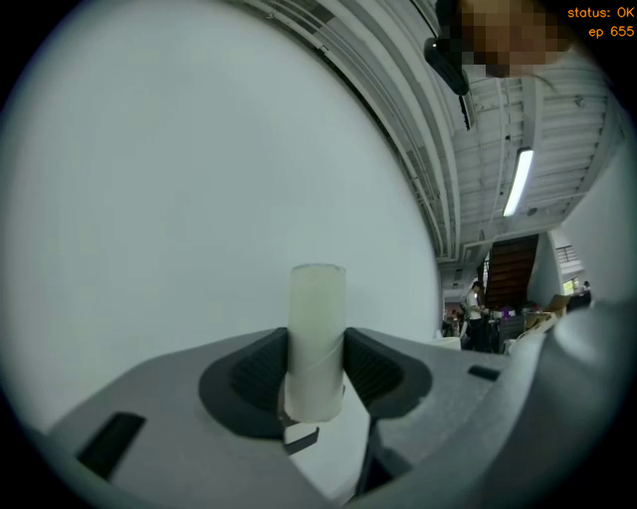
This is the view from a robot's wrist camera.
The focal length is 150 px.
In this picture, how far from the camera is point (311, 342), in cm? about 9.6 centimeters
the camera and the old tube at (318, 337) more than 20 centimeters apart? no
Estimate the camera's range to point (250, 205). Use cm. about 19.6 centimeters
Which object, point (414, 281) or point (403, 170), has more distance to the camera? point (403, 170)
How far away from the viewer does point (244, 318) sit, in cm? about 16.9 centimeters
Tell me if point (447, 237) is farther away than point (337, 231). yes
